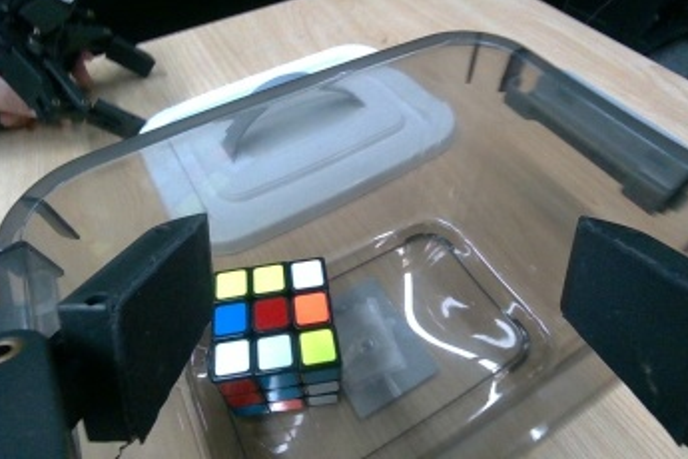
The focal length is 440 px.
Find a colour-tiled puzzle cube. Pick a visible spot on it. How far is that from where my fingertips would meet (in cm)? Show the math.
Where the fingertips would meet: pixel (378, 244), depth ≈ 11.2 cm
Colour-tiled puzzle cube: pixel (276, 364), depth ≈ 18.4 cm
Forward = object depth − fingertip depth = 18.4 − 11.2 = 7.2 cm
Right of the fingertips ≈ -3.8 cm
Down from the fingertips ≈ 5.5 cm
Total distance = √(forward² + right² + down²) = √(7.2² + (-3.8)² + 5.5²) = 9.8 cm
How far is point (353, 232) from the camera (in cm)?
30.2
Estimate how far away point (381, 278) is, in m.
0.280
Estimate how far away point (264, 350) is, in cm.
18.8
